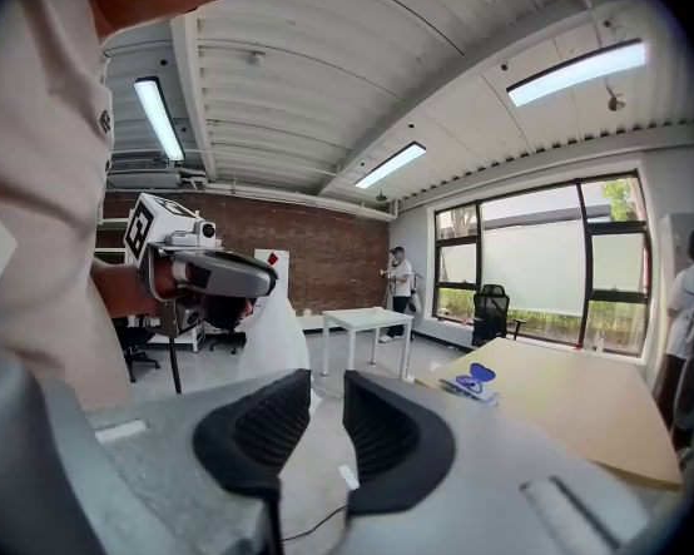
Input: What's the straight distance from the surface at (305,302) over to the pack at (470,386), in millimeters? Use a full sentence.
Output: The Euclidean distance from the surface at (305,302) to the pack at (470,386) measures 3507 millimeters.
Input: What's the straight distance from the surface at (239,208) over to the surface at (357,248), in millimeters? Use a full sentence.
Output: The Euclidean distance from the surface at (239,208) to the surface at (357,248) measures 2727 millimeters.
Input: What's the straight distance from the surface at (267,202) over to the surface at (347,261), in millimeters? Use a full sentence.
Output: The Euclidean distance from the surface at (267,202) to the surface at (347,261) measures 2164 millimeters.
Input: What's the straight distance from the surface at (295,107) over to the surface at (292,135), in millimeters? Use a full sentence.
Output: The Euclidean distance from the surface at (295,107) to the surface at (292,135) measures 543 millimeters.
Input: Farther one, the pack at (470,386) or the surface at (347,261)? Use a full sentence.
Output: Of the pair the pack at (470,386) and the surface at (347,261), the one farther out is the surface at (347,261).
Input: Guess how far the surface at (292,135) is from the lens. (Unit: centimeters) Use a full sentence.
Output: The surface at (292,135) sits 210.2 centimeters from the camera.
